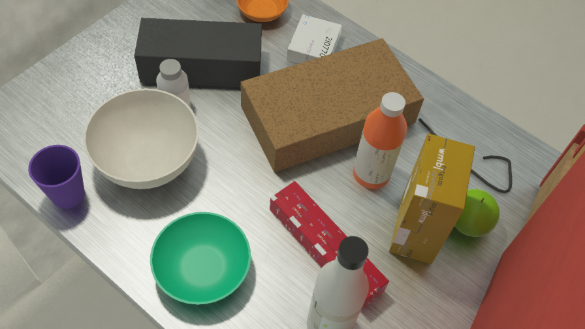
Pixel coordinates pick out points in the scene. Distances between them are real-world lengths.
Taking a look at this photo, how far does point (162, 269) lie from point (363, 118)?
1.167 ft

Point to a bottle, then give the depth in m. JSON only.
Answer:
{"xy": [380, 142], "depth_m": 0.858}

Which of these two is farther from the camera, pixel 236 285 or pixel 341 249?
pixel 236 285

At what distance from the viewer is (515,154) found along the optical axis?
39.66 inches

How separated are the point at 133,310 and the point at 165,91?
0.744m

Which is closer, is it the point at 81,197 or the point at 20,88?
the point at 81,197

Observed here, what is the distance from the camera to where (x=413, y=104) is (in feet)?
3.197

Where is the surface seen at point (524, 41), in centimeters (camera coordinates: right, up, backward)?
(72.9, 38.7, -204.6)

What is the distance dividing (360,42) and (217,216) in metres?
0.422

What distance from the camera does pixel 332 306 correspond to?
0.715m

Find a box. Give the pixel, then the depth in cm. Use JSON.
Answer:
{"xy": [433, 198], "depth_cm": 76.8}

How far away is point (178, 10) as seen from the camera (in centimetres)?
112.8

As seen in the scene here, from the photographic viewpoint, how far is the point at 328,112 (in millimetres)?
950

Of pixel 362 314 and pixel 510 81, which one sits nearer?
pixel 362 314

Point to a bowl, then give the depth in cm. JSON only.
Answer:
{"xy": [200, 258], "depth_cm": 88.2}

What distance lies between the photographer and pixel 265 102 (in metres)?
0.953

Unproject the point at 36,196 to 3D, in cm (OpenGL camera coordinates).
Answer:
(-36.2, -4.6, -92.1)

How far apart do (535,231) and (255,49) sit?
0.496 meters

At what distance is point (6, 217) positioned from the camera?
1.279m

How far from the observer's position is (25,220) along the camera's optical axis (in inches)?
52.57
